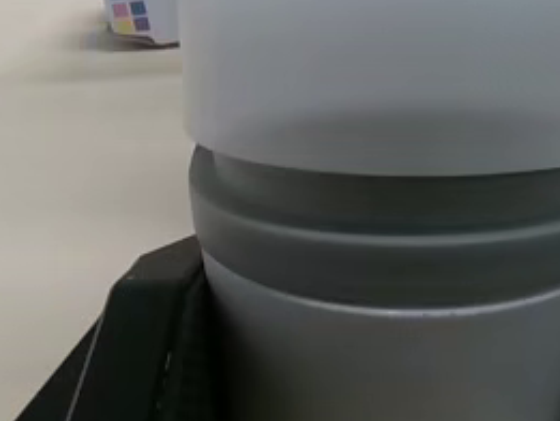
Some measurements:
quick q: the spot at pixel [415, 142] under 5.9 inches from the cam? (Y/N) Y
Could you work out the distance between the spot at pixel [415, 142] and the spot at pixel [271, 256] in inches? Roughly 0.6 inches
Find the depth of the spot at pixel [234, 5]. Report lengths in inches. Roughly 2.6 inches
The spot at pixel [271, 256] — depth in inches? Roughly 2.8 inches
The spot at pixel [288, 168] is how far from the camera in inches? Roughly 2.6 inches
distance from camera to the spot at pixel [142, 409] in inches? Roughly 2.6 inches
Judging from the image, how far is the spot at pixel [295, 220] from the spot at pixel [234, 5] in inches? Roughly 0.7 inches
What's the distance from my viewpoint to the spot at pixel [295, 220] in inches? Roughly 2.7 inches
